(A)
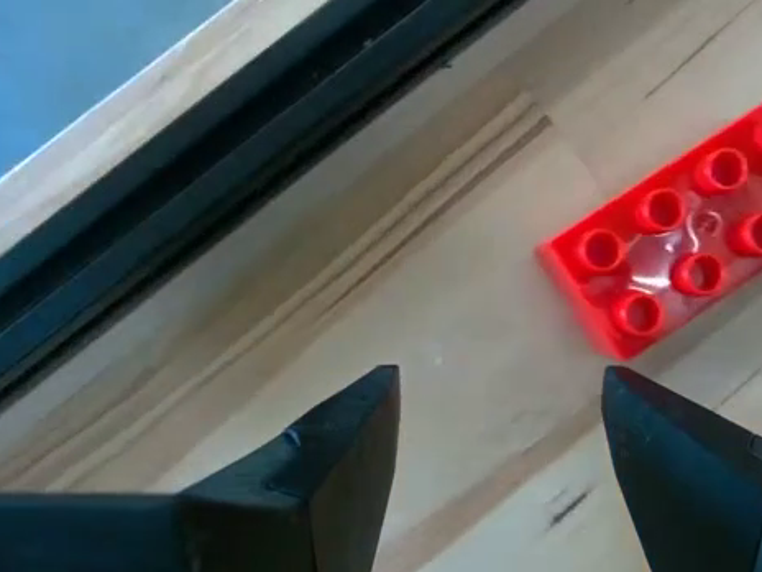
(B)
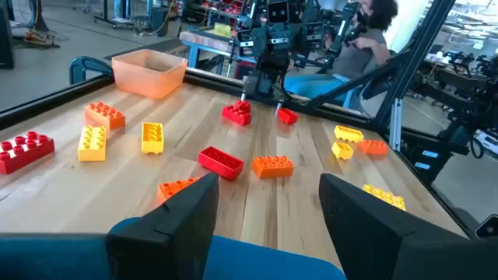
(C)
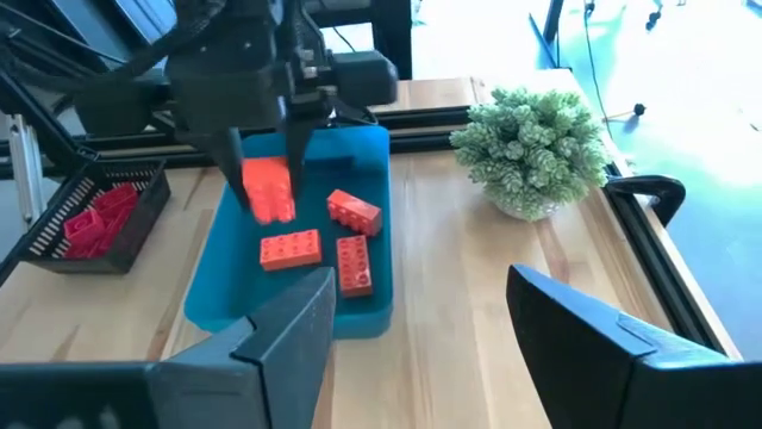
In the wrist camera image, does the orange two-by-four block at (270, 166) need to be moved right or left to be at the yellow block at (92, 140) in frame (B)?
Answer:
left
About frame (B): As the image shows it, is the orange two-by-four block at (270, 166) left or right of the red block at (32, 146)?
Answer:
right
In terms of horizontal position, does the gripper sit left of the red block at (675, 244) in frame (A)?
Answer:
yep
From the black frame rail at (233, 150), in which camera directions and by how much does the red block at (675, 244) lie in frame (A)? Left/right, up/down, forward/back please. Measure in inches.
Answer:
3.7 right, 0.8 down, 0.0 back
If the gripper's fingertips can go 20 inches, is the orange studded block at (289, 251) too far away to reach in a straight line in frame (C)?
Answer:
nope
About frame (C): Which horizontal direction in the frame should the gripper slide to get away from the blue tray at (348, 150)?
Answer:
right
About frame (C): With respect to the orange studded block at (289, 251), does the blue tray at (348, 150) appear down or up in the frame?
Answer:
up
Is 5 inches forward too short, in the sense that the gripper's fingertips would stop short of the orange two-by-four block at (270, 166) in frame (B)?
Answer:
yep
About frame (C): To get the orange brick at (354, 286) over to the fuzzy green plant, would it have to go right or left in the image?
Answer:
right
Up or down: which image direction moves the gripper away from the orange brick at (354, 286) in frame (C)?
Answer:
up
